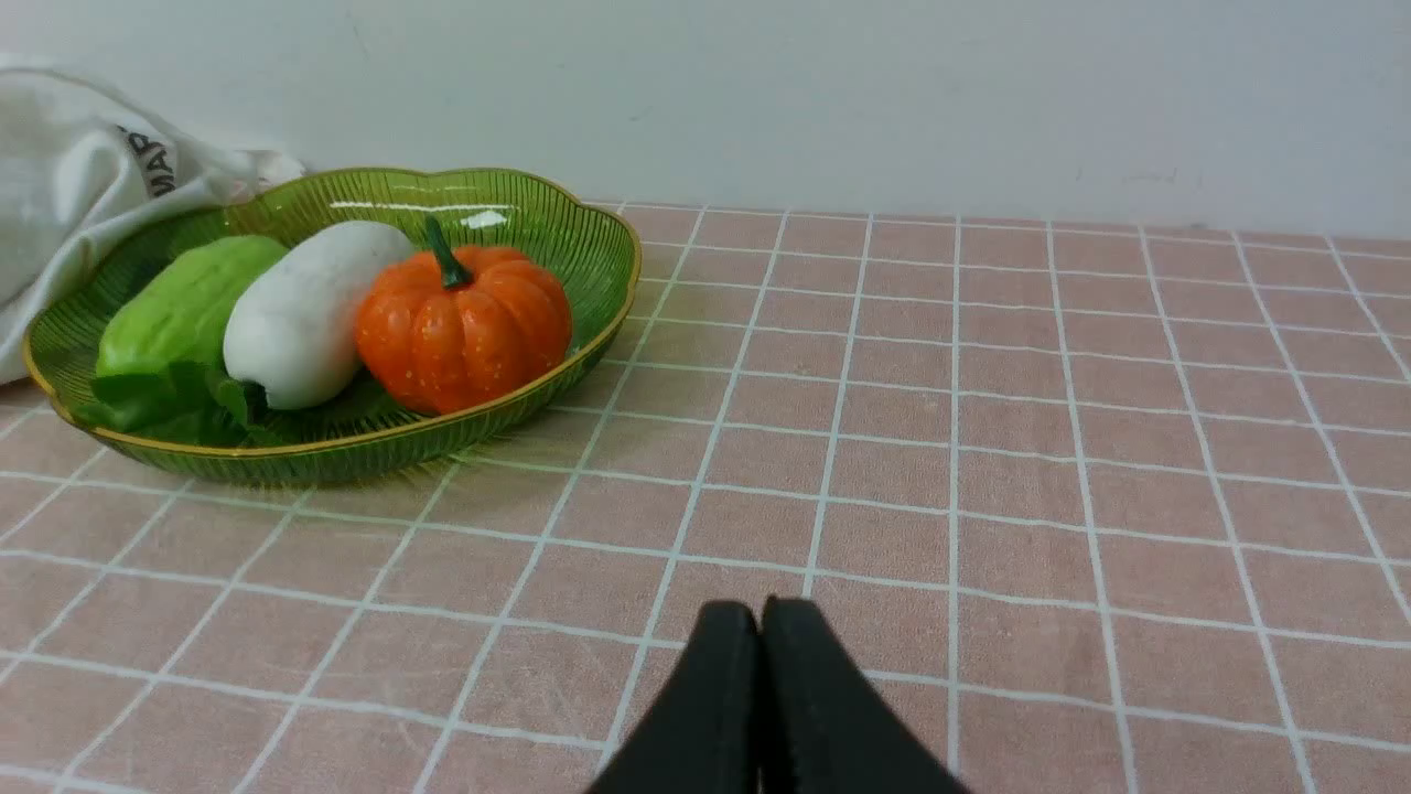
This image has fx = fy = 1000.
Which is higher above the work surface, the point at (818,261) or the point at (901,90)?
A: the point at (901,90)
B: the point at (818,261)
A
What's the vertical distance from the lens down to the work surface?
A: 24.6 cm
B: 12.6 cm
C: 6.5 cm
A
